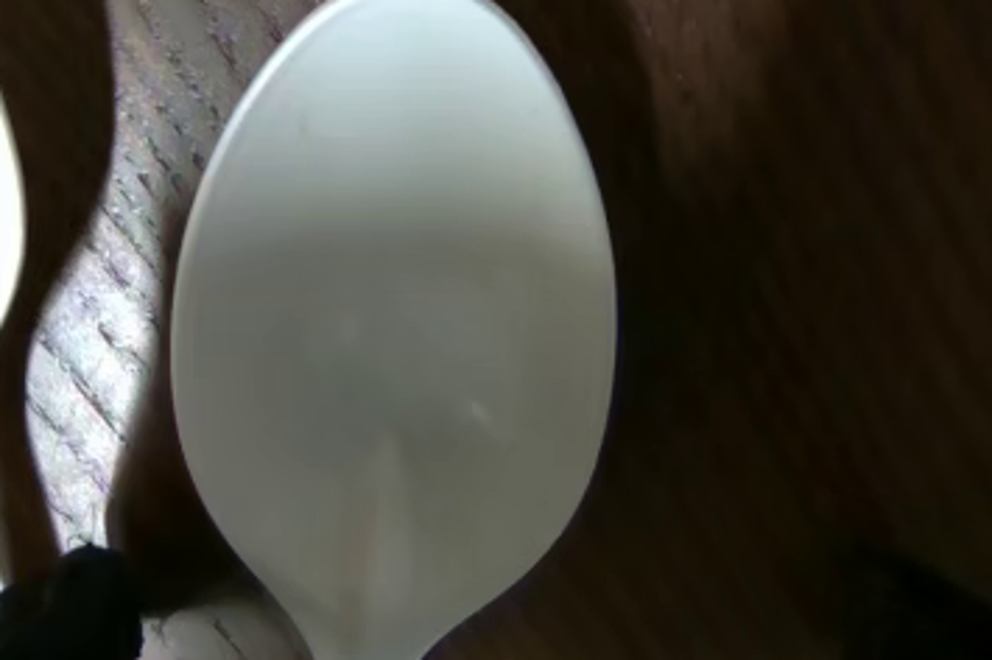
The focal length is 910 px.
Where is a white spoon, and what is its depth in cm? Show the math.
Pixel: (395, 281)
Edges: (174, 378), (610, 378)
Size in the image = 610 - 174 = 436 px
Real size: about 4.0 cm
Distance from the camera = focal length * real size / size in the image = 910 * 4.0 / 436 = 8.3 cm
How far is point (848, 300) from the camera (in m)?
0.086
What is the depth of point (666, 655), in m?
0.100
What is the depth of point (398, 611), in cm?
9.5
